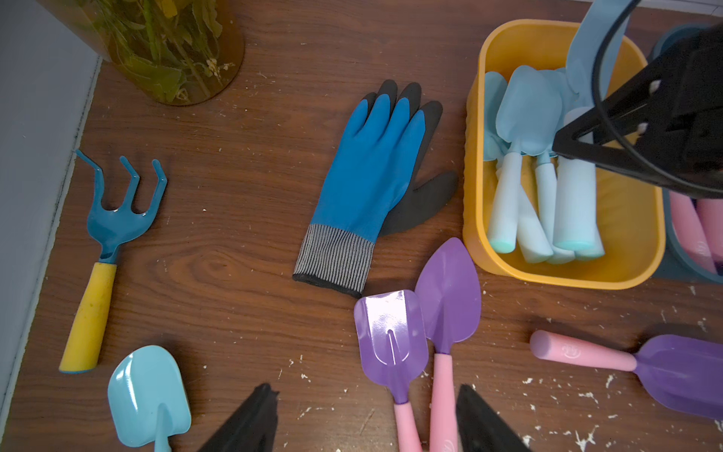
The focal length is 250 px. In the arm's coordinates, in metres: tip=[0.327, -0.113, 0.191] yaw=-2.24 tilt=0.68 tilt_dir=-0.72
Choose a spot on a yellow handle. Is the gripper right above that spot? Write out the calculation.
Yellow handle: pixel (89, 320)
Where the gripper would land: (355, 334)
Error right in the picture: about -0.271 m
Error up in the picture: about 0.014 m
Picture right, in the arm's axes = (cos(yaw), sin(yaw)) = (cos(-2.24), sin(-2.24)) = (-0.620, -0.784)
Picture up, in the arm's axes = (-sin(yaw), cos(yaw)) = (0.784, -0.620)
Move = error right * picture right + error up * picture up = -0.271 * (-0.620, -0.784) + 0.014 * (0.784, -0.620) = (0.179, 0.204) m
New position = tip + move = (0.327, -0.113) + (0.179, 0.204) = (0.506, 0.091) m
Length of the move = sqrt(0.179^2 + 0.204^2) = 0.271 m
Lined up (within 0.02 m)? 0.271 >= 0.02, so no
